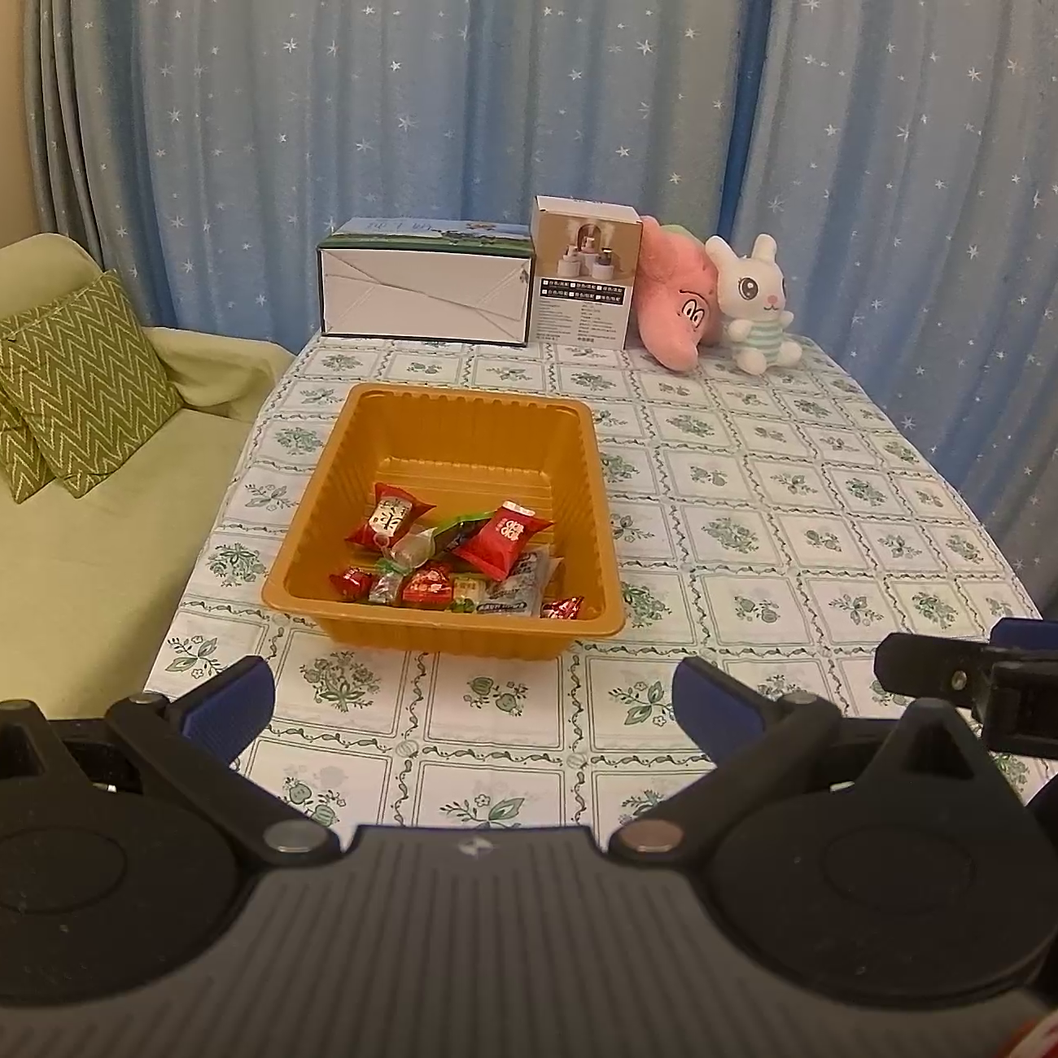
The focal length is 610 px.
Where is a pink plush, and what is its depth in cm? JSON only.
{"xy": [677, 310], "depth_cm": 74.9}
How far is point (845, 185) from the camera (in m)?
0.768
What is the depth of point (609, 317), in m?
0.769
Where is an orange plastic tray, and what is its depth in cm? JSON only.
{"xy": [465, 449], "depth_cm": 56.0}
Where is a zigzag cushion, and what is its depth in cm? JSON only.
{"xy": [89, 387], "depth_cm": 103.2}
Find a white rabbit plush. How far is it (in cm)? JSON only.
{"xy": [749, 284], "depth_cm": 70.4}
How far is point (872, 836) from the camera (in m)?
0.051
